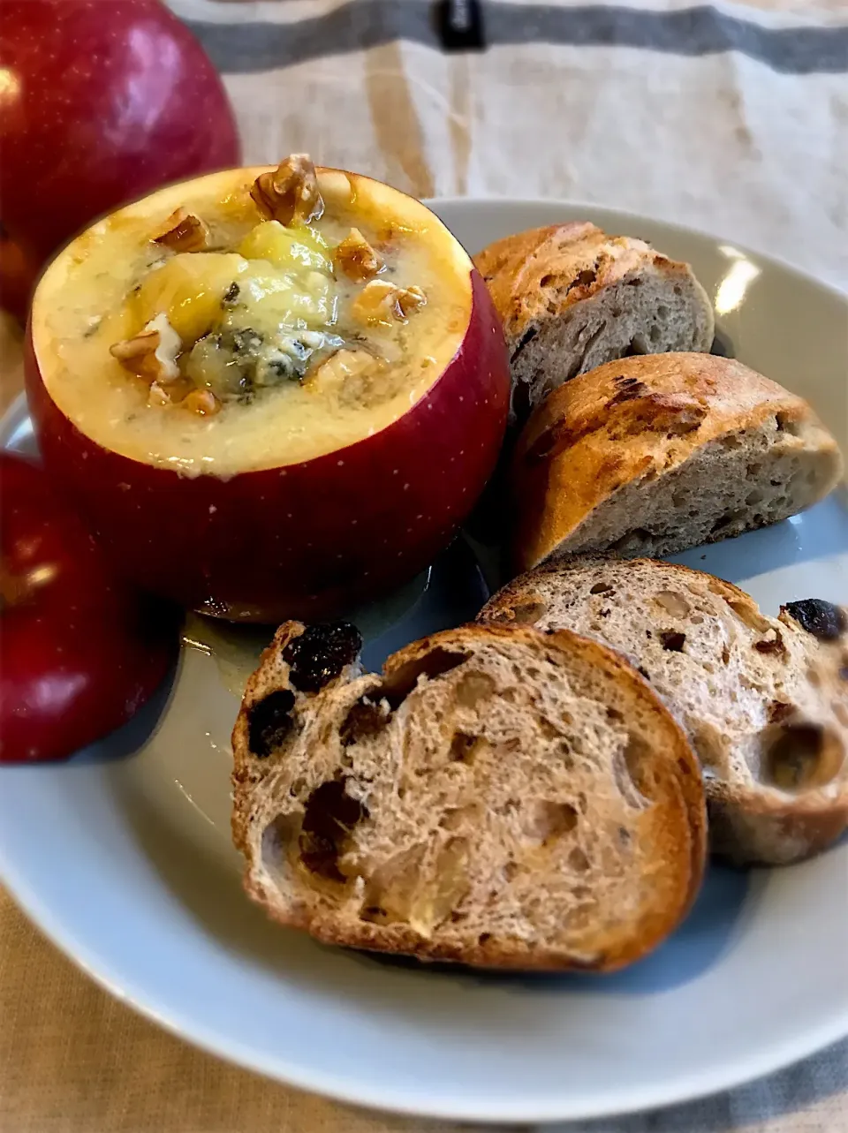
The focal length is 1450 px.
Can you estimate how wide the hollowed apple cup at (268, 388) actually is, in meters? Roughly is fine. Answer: Somewhere near 0.08 meters.
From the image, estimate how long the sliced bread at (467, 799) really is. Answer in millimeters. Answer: 78 millimeters end to end.
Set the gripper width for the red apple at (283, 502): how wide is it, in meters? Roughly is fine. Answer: About 0.08 meters across.
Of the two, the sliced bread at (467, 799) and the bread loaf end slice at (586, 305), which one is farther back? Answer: The farther one is the bread loaf end slice.
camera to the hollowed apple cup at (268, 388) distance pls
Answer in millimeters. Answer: Estimated at 247 millimeters.
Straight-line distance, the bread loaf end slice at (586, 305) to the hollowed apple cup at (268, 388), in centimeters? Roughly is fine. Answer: roughly 8 centimeters
